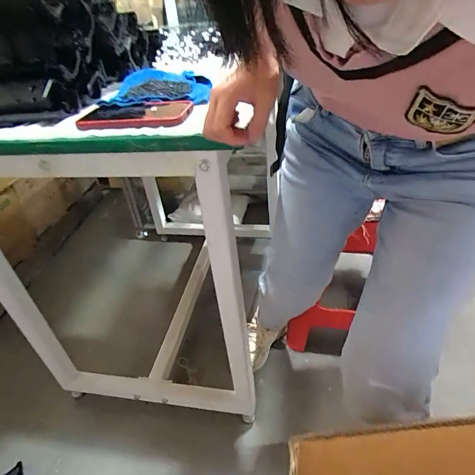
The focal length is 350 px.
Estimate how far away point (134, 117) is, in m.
0.52
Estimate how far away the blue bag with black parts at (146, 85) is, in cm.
63.0
